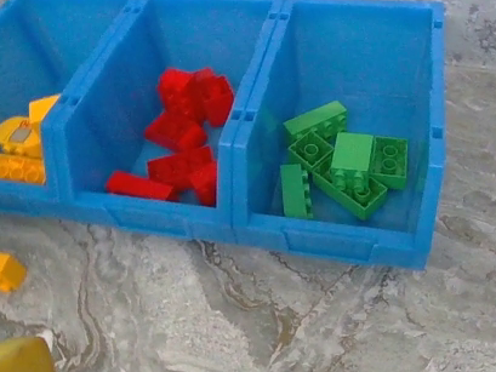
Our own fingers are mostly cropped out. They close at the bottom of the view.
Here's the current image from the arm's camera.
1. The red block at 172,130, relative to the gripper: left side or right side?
Left
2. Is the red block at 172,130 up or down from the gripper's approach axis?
Down
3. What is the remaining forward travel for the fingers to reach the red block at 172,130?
395 mm
